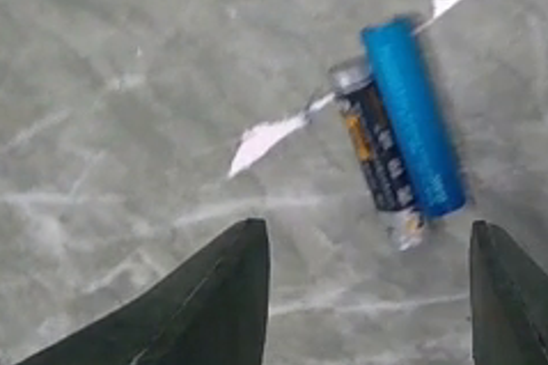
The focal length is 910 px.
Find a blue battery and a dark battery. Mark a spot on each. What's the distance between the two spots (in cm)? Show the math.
Blue battery: pixel (395, 58), depth ~ 18.5 cm
Dark battery: pixel (356, 90), depth ~ 19.2 cm
Offset in the image plane ~ 1.0 cm
Depth offset = 19.2 - 18.5 = 0.7 cm
Total distance = sqrt(offset in the image plane**2 + depth offset**2) = sqrt(1.0**2 + 0.7**2) = 1.2 cm
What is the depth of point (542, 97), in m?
0.189
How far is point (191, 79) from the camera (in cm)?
20.8
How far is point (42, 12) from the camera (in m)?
0.212
